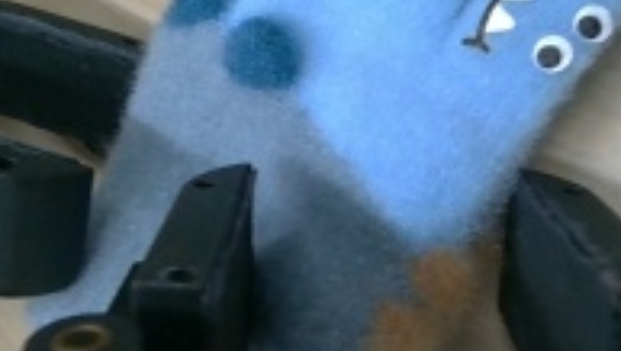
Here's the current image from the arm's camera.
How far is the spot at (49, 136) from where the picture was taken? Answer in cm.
Approximately 17.1 cm.
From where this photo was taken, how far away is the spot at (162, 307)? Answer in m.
Estimated at 0.067 m.
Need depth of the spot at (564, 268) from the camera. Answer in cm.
About 7.7 cm from the camera.
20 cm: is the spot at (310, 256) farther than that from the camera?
nope
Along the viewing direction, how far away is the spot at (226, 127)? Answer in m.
Around 0.118 m.
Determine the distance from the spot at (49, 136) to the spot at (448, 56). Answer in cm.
roughly 10.7 cm
